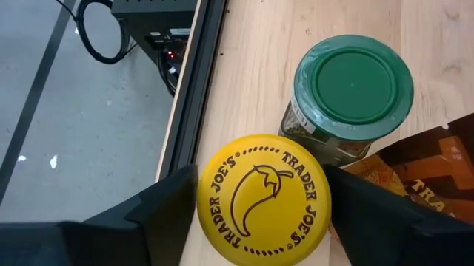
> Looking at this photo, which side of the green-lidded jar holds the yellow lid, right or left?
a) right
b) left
b
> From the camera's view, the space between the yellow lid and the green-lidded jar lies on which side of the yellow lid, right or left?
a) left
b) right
b
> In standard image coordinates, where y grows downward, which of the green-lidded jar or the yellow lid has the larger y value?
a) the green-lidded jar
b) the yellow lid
b
